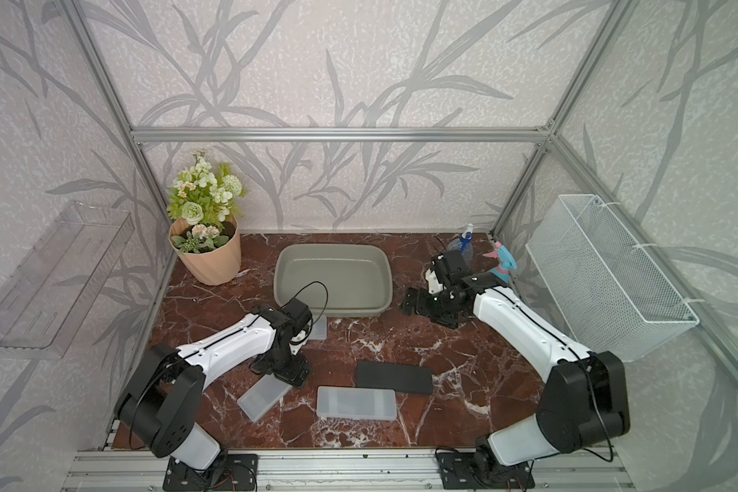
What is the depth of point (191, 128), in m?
0.962
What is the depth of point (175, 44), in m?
0.805
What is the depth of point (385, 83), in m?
0.881
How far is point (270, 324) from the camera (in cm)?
62.0
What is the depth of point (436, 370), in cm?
90.6
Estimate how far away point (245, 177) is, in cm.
109.7
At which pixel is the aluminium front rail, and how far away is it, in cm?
(141, 474), 75.9 cm
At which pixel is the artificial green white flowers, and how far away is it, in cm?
(202, 198), 91.9 cm
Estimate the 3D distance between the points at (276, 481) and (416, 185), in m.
0.933
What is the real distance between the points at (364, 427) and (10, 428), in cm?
71.1
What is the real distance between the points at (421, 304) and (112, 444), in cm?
80.1
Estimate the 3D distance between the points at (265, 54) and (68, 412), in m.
0.954
